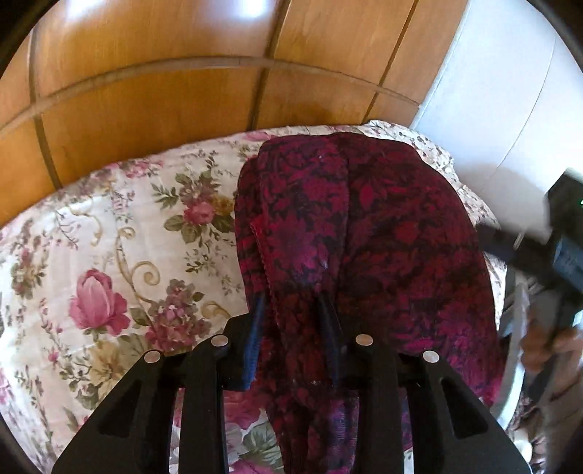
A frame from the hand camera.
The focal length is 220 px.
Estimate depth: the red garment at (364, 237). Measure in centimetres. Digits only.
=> 11.8
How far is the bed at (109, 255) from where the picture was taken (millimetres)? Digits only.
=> 160
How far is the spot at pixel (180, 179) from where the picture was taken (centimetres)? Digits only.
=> 23.9
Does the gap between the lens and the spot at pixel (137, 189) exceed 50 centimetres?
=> No
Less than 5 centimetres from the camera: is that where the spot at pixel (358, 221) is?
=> No
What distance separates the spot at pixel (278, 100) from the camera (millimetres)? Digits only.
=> 385
